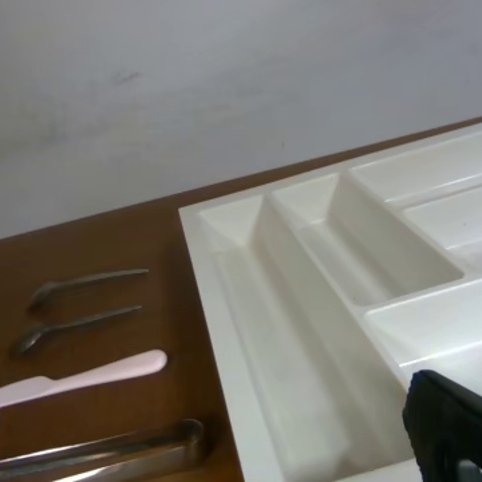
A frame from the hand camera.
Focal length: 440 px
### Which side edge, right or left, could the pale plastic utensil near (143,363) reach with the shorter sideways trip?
left

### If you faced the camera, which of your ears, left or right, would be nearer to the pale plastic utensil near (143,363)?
right

